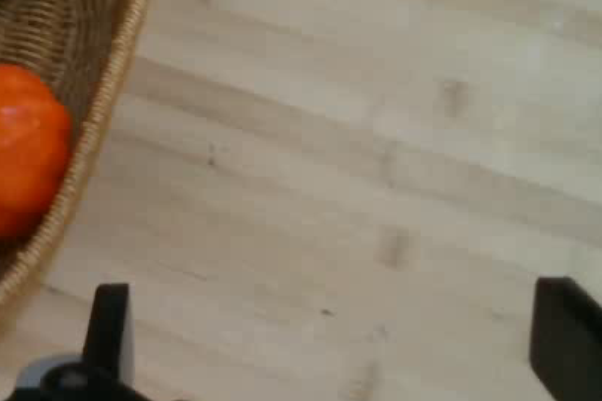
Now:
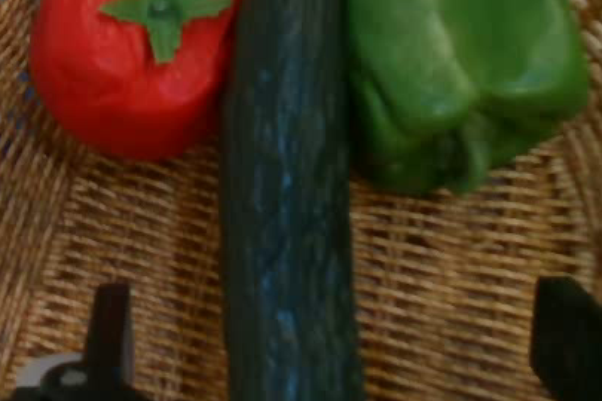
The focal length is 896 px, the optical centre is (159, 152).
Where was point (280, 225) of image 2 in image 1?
out of view
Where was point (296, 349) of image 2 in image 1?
out of view
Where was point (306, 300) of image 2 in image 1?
out of view
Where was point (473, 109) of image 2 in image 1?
out of view
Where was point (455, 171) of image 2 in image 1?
out of view
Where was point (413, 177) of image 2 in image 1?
out of view
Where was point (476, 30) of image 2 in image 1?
out of view
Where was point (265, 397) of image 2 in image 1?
out of view
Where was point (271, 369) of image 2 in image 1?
out of view
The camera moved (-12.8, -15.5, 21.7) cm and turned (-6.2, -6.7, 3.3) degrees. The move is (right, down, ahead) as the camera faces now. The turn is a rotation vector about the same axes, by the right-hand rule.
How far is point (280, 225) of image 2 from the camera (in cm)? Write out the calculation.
Match in image 1: out of view, so can't triangulate
Estimated depth ~ 22.4 cm
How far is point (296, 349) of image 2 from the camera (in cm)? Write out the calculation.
Match in image 1: out of view, so can't triangulate
Estimated depth ~ 21.6 cm
